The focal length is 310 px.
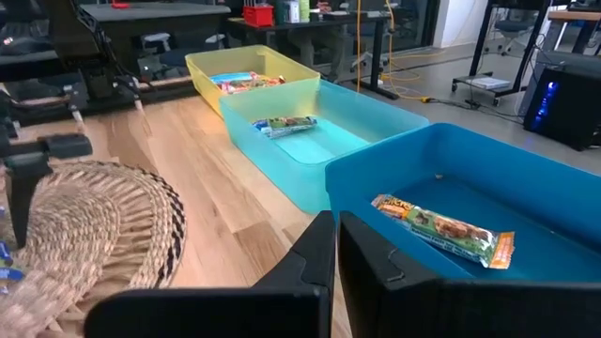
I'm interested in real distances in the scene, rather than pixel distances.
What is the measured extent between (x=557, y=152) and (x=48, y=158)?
272.6 centimetres

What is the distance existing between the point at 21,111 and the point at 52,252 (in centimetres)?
40.5

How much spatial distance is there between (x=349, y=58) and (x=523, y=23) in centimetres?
194.3

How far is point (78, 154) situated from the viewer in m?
0.283

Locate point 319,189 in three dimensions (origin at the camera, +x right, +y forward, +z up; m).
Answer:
(0.015, 0.302, -0.019)

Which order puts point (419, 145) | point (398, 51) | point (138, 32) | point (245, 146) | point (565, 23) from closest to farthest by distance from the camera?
1. point (419, 145)
2. point (245, 146)
3. point (138, 32)
4. point (565, 23)
5. point (398, 51)

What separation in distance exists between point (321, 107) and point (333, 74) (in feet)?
8.683

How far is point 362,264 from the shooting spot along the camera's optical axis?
0.069m

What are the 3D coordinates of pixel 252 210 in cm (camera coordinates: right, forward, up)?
(-5.6, 33.1, -4.4)

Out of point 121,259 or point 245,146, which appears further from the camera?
point 245,146

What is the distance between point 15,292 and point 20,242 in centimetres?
5.8

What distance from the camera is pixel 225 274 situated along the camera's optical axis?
0.847 ft

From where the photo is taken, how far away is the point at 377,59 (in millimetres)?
3109

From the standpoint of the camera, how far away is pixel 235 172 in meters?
0.399

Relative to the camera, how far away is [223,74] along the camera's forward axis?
0.689 meters

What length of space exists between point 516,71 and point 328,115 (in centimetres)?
380.9

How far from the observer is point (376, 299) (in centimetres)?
6.2

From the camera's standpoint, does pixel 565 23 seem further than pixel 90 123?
Yes

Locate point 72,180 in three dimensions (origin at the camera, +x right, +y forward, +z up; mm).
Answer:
(-289, 376, -13)

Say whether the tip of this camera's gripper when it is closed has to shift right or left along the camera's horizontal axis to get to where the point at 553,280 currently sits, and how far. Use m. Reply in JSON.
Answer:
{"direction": "right", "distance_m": 0.198}

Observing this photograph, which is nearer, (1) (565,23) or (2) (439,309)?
(2) (439,309)

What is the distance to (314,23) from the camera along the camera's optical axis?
208.3cm

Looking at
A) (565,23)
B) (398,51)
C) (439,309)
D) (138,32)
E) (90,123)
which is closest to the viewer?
(439,309)

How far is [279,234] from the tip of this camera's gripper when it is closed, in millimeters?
199

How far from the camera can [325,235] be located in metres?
0.083

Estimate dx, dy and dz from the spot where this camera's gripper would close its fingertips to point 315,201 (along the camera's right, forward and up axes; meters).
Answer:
(0.001, 0.204, -0.013)

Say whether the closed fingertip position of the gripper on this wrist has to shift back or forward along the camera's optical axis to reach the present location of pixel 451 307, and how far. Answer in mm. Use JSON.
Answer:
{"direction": "back", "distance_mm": 73}
